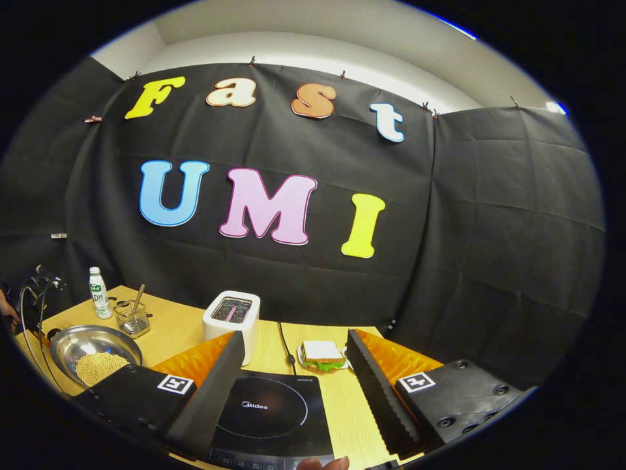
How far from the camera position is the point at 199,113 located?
0.717m

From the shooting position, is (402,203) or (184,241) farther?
(402,203)

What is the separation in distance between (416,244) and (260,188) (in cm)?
81.8

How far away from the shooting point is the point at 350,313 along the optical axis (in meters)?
0.954

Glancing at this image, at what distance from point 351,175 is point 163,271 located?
97.8cm

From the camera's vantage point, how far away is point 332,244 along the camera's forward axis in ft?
2.982

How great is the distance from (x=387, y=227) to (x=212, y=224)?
779mm

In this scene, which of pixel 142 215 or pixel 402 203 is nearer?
pixel 142 215

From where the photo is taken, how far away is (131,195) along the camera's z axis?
651mm

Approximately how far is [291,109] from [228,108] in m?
0.301

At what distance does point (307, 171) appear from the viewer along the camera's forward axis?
0.866 m

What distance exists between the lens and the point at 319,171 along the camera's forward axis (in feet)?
2.873

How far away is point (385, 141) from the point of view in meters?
0.930

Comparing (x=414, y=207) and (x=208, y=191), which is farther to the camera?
(x=414, y=207)

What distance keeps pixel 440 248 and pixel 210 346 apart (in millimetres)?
1103

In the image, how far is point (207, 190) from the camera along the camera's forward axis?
78.3 centimetres

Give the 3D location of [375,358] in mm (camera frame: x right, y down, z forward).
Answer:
(38, 80, 98)

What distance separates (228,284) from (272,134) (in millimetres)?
775

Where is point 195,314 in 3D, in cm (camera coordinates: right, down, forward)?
(-44.6, 34.9, 66.8)

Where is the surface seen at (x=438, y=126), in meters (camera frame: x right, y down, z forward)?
(0.820, -0.776, 0.990)

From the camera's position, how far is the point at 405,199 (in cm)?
96.8
